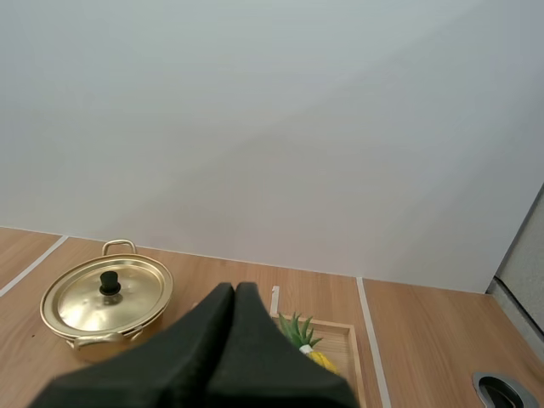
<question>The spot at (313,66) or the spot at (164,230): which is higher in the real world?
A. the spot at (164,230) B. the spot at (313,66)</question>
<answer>B. the spot at (313,66)</answer>
